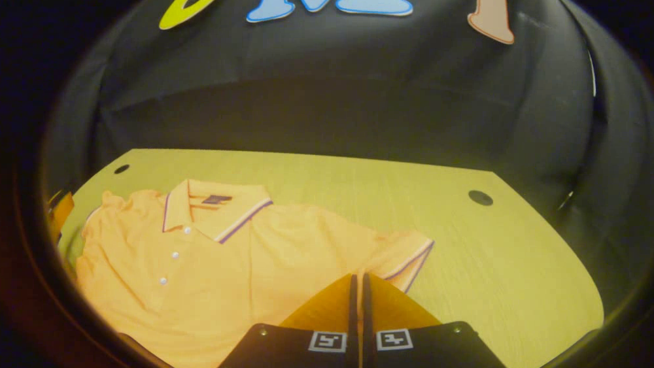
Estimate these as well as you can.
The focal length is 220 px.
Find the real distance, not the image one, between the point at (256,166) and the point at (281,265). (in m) 0.269 m
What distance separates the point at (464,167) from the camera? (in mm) 440 mm
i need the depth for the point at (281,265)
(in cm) 18.5 cm
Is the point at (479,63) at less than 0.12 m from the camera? no
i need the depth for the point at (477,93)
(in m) 0.329 m
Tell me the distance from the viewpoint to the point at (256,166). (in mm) 401 mm
